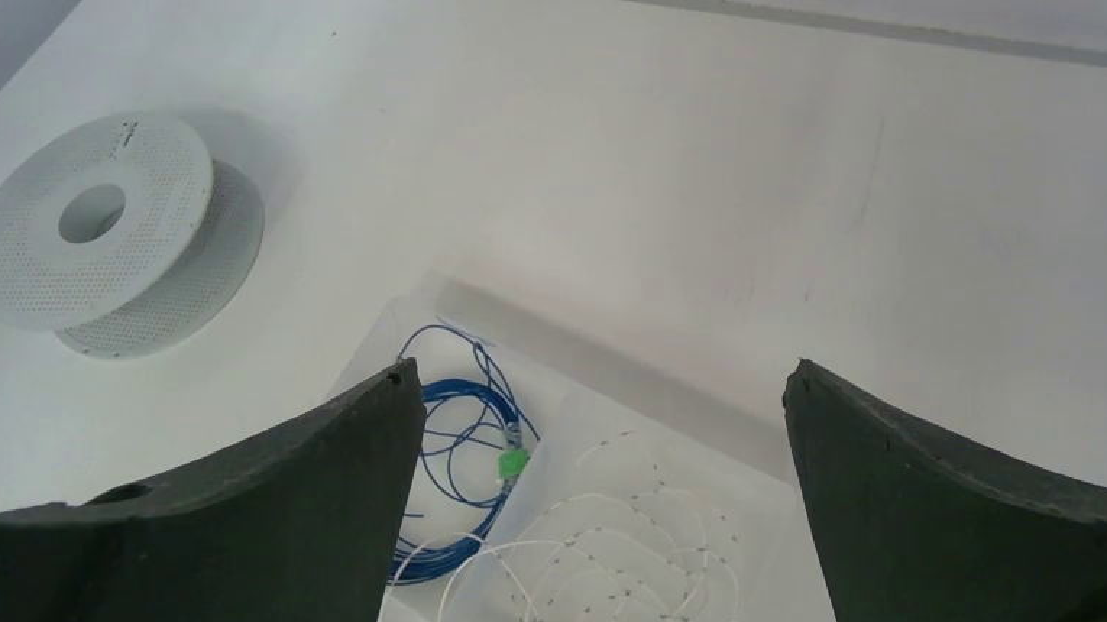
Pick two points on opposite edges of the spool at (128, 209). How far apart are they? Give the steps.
True size ≈ 20.3 cm
Opposite edges: (128, 114), (128, 356)
Apparent size = 356 − 114 = 242 px
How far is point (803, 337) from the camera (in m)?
0.433
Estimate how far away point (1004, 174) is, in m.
0.465
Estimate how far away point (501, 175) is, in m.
0.527
